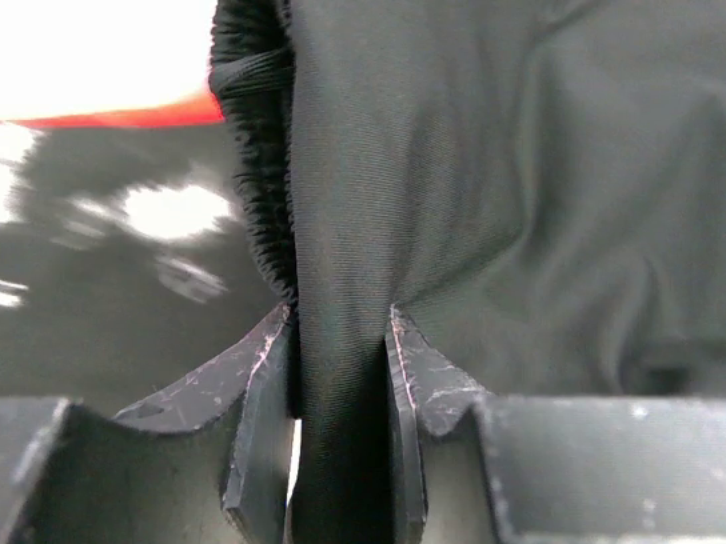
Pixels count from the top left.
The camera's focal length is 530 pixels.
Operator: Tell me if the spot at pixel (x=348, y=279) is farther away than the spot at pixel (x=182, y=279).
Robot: no
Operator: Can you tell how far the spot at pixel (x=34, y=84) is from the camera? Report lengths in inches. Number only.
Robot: 14.7
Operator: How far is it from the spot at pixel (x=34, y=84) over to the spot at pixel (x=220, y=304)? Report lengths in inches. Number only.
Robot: 8.7
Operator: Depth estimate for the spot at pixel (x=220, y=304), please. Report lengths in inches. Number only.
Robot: 13.2
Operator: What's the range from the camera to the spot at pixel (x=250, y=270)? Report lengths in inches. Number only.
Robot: 13.6
